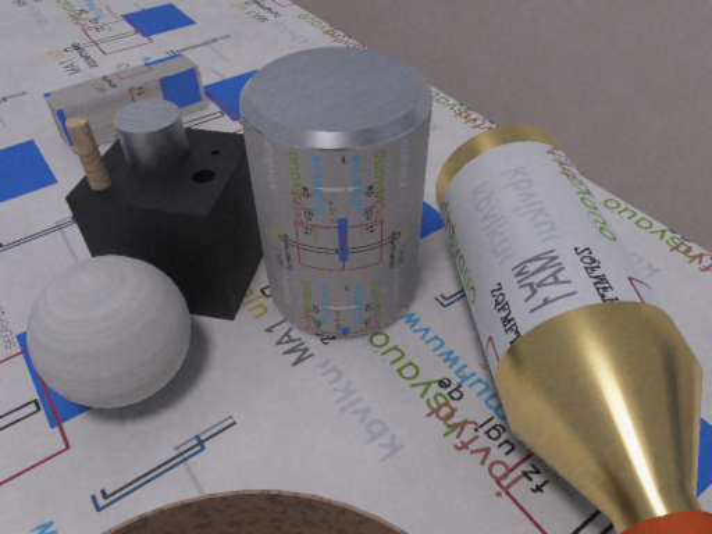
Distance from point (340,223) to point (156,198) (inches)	3.2
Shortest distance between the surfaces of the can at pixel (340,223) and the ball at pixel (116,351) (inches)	1.6
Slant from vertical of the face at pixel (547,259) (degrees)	68
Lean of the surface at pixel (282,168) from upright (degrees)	0
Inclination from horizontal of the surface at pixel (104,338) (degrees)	49
